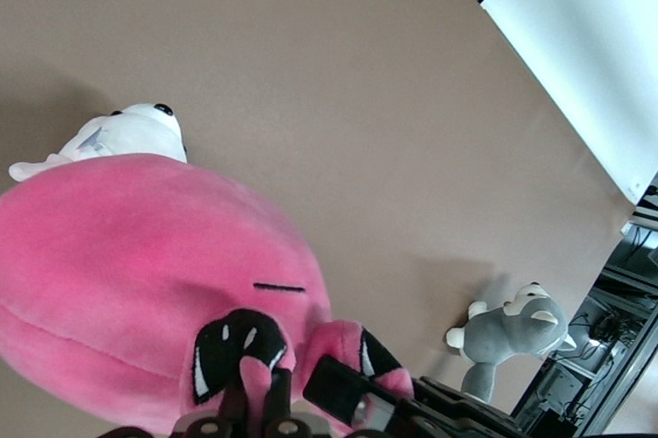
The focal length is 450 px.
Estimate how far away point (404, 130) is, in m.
0.673
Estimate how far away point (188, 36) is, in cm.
48.9
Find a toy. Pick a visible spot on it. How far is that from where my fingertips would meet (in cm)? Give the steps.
Where the fingertips would meet: pixel (259, 410), depth ≈ 16.4 cm
Toy: pixel (530, 325), depth ≈ 79.5 cm
Ahead = object depth - fingertip depth = 79.5 - 16.4 = 63.1 cm
Right of the fingertips ≈ 43.8 cm
Down from the fingertips ≈ 8.9 cm
Total distance = sqrt(ahead^2 + right^2 + down^2) = sqrt(63.1^2 + 43.8^2 + 8.9^2) = 77.3 cm
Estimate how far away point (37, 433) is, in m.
0.565
